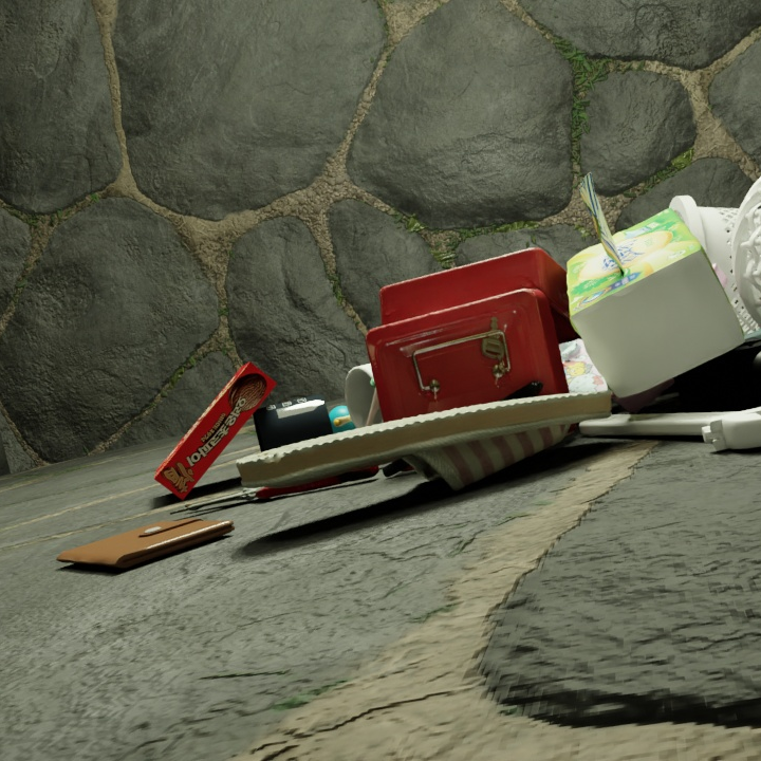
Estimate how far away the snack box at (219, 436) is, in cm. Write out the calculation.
Edge pixels: (262, 371), (167, 489)
Real size parallel to the image plane ≈ 16.5 cm
Apparent size = √((262 − 167)² + (489 − 371)²) = 151 px
Focal length ≈ 970 px
Depth = focal length × real size / apparent size = 970 × 16.5 / 151 = 106.0 cm
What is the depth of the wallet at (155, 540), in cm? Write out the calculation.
Edge pixels: (74, 564), (226, 520)
Real size parallel to the image plane ≈ 11.2 cm
Apparent size = √((226 − 74)² + (564 − 520)²) = 158 px
Depth = focal length × real size / apparent size = 970 × 11.2 / 158 = 68.8 cm
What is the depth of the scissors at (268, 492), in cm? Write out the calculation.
Edge pixels: (183, 508), (375, 474)
Real size parallel to the image plane ≈ 16.8 cm
Apparent size = √((375 − 183)² + (508 − 474)²) = 195 px
Depth = focal length × real size / apparent size = 970 × 16.8 / 195 = 83.6 cm
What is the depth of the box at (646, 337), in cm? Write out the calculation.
Edge pixels: (592, 362), (724, 291)
Real size parallel to the image plane ≈ 13.7 cm
Apparent size = √((724 − 592)² + (362 − 291)²) = 150 px
Depth = focal length × real size / apparent size = 970 × 13.7 / 150 = 88.6 cm
